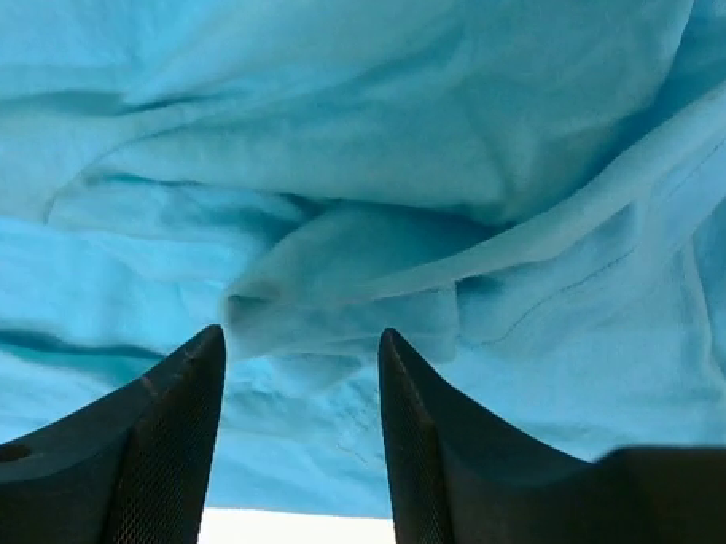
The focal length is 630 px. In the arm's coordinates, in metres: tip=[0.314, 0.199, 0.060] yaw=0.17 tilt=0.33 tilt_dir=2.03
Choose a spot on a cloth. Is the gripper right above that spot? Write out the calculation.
Cloth: pixel (499, 123)
Going straight down, the gripper lands at: (307, 309)
Gap right in the image: about 0.043 m
Gap up in the image: about 0.046 m
Image right, in the arm's axes = (cos(yaw), sin(yaw)) = (cos(0.17), sin(0.17)) = (0.986, 0.169)
Image up, in the arm's axes = (-sin(yaw), cos(yaw)) = (-0.169, 0.986)
Move = gap right * image right + gap up * image up = 0.043 * (0.986, 0.169) + 0.046 * (-0.169, 0.986) = (0.035, 0.053) m
Target = tip + move = (0.314, 0.199) + (0.035, 0.053) = (0.349, 0.252) m
Distance to move = sqrt(0.035^2 + 0.053^2) = 0.064 m
Lined up (within 0.02 m)? 0.064 >= 0.02, so no
